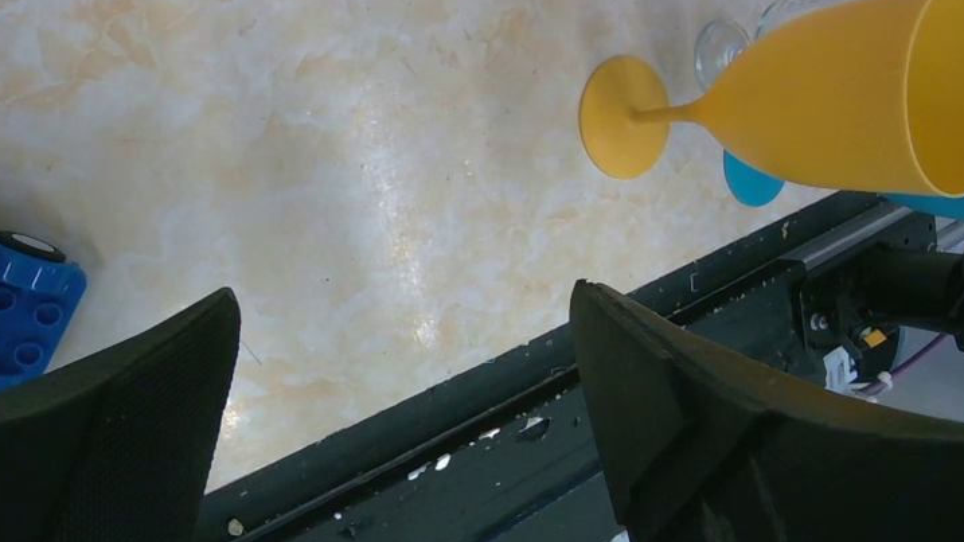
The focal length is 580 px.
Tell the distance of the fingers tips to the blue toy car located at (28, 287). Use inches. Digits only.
5.9
